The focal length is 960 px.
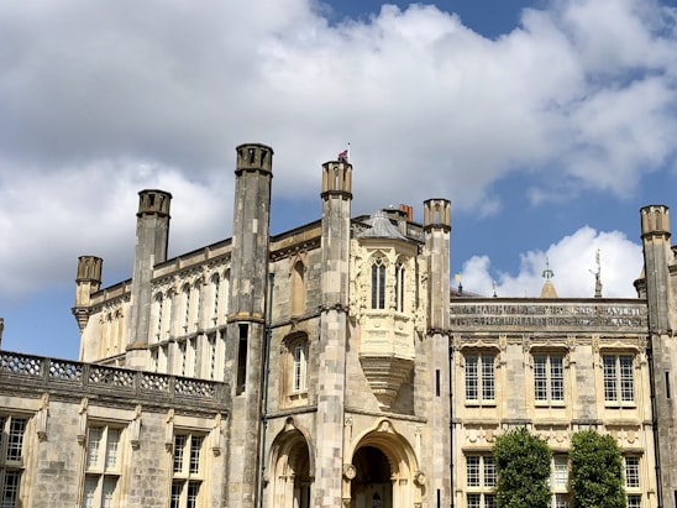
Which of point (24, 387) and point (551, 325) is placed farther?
point (551, 325)

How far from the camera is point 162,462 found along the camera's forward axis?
3514cm

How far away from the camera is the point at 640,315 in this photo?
128 feet

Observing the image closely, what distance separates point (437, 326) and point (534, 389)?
4741mm

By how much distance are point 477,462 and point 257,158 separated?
601 inches

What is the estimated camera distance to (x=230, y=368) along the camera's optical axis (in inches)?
1508

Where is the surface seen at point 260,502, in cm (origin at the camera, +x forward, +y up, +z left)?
(3675, -942, 295)

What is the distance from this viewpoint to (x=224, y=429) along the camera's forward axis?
3742cm

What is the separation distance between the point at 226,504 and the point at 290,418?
13.1 ft

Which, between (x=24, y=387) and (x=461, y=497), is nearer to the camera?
(x=24, y=387)

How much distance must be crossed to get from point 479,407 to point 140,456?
43.6ft

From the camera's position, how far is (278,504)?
36989mm

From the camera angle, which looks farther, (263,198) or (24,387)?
(263,198)

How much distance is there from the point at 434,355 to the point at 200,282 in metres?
10.8

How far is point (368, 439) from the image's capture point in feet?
120

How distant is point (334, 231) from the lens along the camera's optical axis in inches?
1462

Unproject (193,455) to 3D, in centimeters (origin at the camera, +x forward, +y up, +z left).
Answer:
(3672, -758, 541)

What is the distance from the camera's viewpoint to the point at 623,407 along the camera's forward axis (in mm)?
38149

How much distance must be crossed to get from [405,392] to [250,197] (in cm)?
1010

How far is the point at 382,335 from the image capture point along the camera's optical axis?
3681cm

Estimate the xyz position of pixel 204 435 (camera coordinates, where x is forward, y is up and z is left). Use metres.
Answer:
(36.99, -6.89, 5.04)
